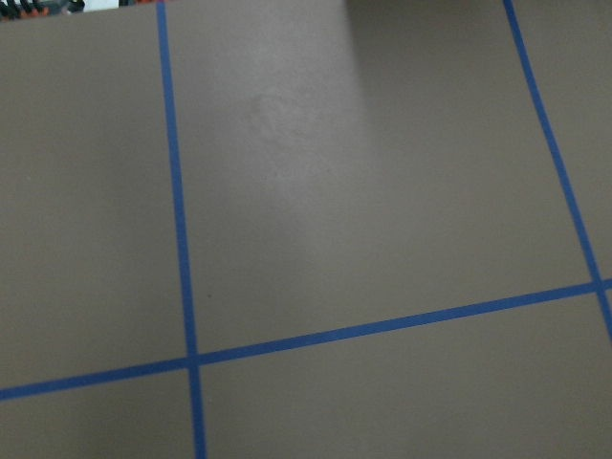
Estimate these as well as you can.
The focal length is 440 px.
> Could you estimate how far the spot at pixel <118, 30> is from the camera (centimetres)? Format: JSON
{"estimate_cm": 49.1}
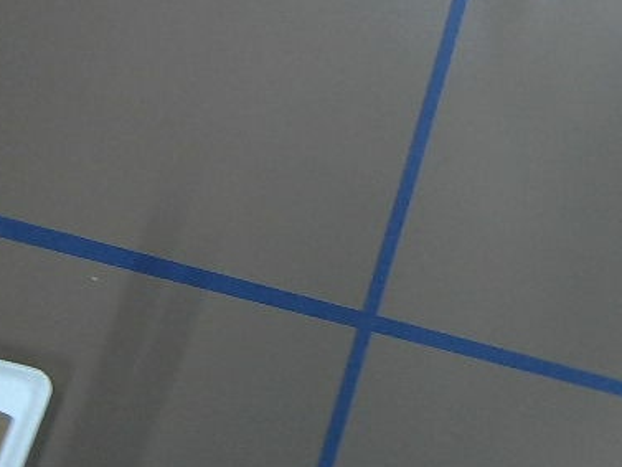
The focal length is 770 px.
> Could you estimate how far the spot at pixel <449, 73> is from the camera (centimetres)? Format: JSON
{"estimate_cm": 46.9}
